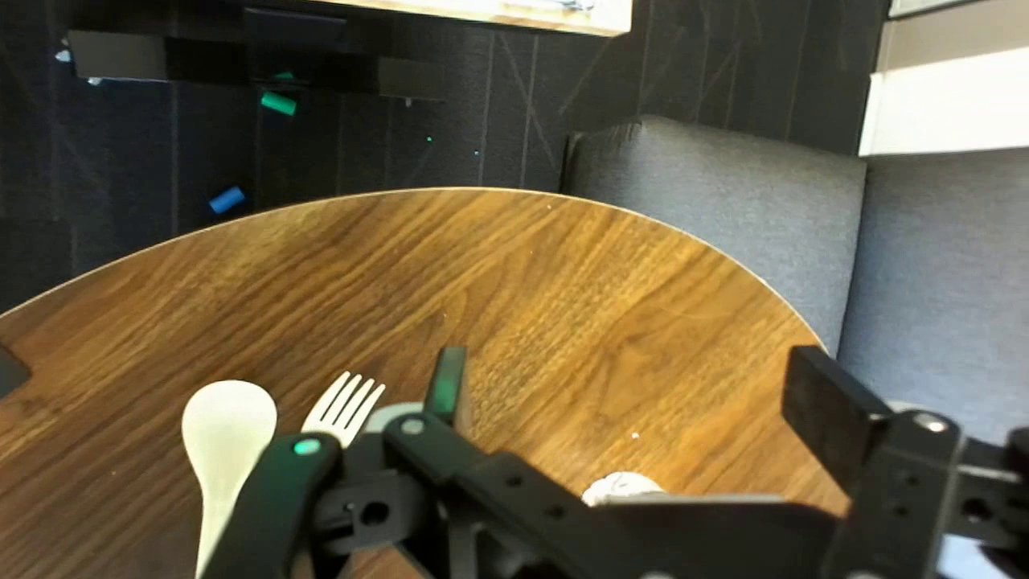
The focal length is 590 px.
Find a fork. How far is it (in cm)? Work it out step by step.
Location: (341, 411)
Endpoints: (321, 396), (364, 420)
Apparent size = sqrt((364 - 321)^2 + (420 - 396)^2) = 49 px
Physical size ≈ 2.4 cm
Distance = focal length * physical size / apparent size = 590 * 2.4 / 49 = 28.9 cm
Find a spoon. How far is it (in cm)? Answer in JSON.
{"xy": [230, 415], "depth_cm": 26.4}
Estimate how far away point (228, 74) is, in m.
1.074
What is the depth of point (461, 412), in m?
0.139
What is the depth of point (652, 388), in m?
0.362
